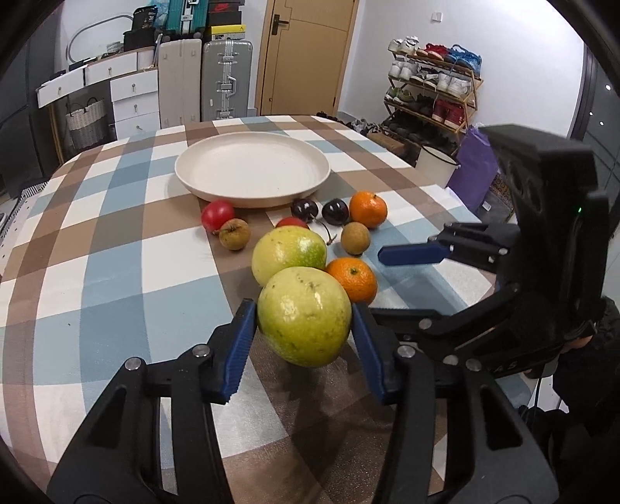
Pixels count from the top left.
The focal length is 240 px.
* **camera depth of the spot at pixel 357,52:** 208 centimetres
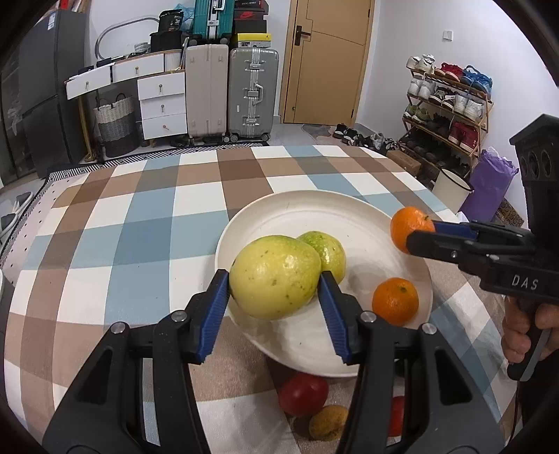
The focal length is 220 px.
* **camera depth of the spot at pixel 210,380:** 13 centimetres
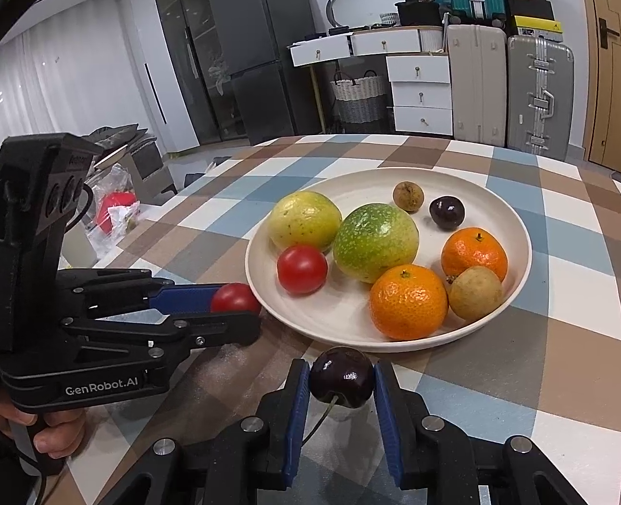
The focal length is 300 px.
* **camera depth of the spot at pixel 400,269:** 16 centimetres
